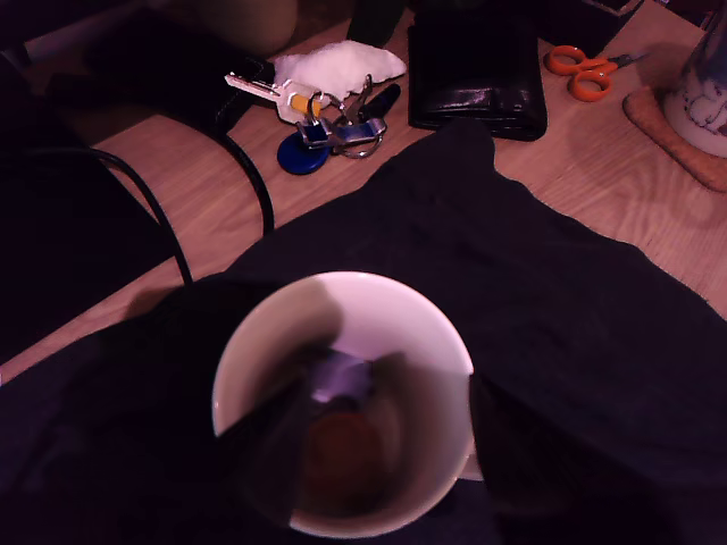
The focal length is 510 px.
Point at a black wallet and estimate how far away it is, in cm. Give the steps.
Position in the image: (473, 67)
Edge pixels: (409, 76), (541, 76)
Apparent size = 541 − 409 = 132 px
Real size ≈ 8.5 cm
Depth = focal length × real size ÷ apparent size = 510 × 8.5 ÷ 132 = 32.8 cm
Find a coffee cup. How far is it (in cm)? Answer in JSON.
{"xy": [386, 312], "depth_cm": 18.3}
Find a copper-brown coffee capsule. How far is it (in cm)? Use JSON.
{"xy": [340, 453], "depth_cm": 21.6}
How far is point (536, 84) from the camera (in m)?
0.331
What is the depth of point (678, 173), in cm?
34.0
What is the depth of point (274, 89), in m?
0.304
